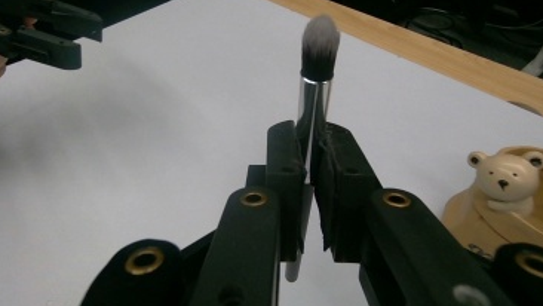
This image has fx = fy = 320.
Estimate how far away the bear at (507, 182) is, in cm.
18.3
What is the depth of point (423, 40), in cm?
47.5
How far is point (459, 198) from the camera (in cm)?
23.5
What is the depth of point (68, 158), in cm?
33.5
